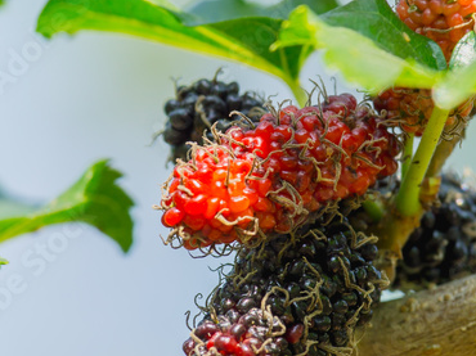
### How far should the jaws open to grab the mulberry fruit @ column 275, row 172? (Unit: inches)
about 0.4 in

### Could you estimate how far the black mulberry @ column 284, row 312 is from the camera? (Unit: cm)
about 15.2 cm

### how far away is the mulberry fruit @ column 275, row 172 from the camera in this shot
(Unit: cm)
about 15.3 cm

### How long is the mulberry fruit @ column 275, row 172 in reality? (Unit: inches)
about 1.0 in

